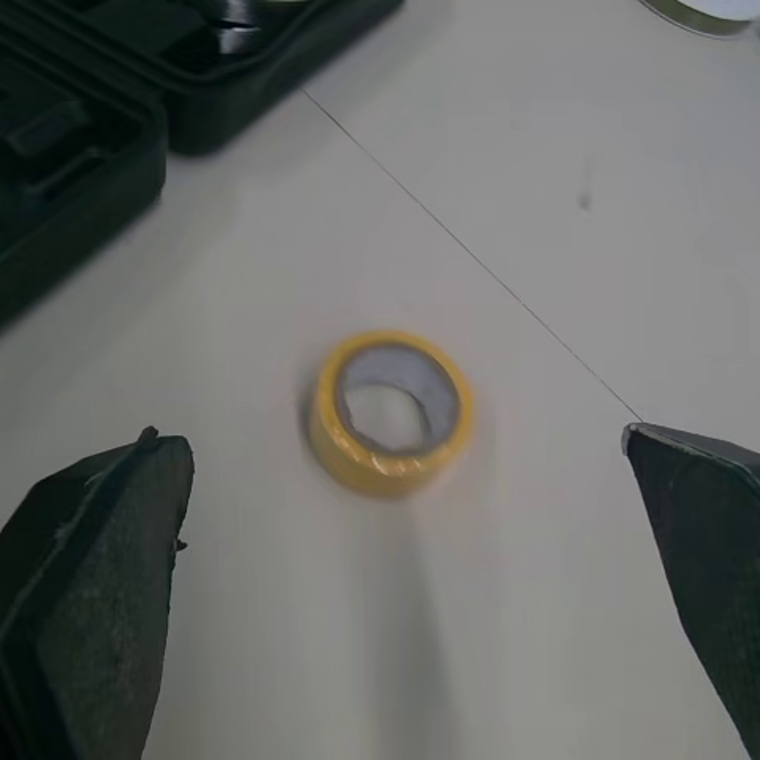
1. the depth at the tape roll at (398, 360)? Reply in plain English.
Depth: 16.7 cm.
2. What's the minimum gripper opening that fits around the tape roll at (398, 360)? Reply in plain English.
Probably around 4.2 cm.
